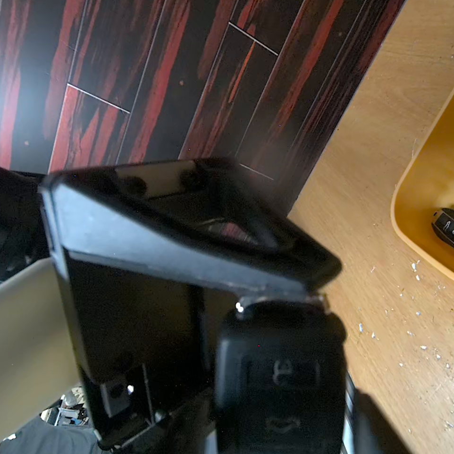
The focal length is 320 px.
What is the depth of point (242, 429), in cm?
8.6
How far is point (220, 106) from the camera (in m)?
0.67
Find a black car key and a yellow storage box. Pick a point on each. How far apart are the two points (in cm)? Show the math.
Black car key: at (276, 393), depth ≈ 8.4 cm
Yellow storage box: at (405, 187), depth ≈ 36.0 cm
Difference across the image ≈ 17.5 cm
Depth difference = 36.0 - 8.4 = 27.6 cm
Distance = sqrt(difference across the image^2 + depth difference^2) = sqrt(17.5^2 + 27.6^2) = 32.7 cm
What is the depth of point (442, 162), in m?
0.35
